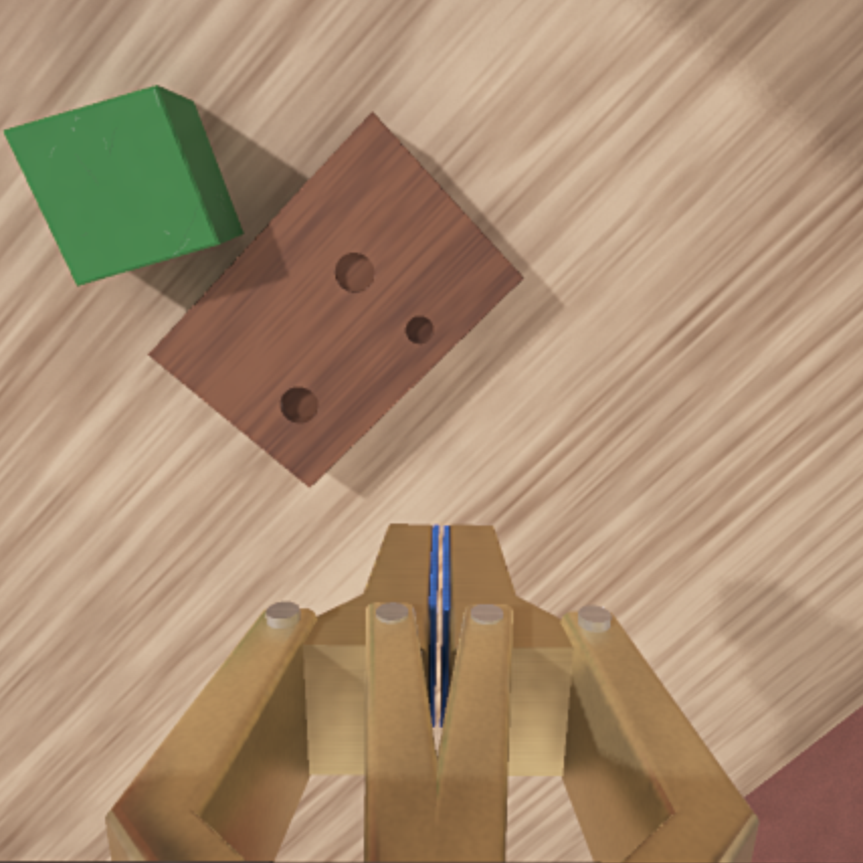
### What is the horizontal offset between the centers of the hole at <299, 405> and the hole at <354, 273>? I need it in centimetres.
~5 cm.

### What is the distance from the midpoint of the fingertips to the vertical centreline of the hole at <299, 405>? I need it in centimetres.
~4 cm.

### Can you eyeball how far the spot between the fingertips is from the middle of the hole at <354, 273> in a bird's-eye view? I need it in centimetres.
~5 cm.

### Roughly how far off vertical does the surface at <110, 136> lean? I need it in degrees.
~90°.

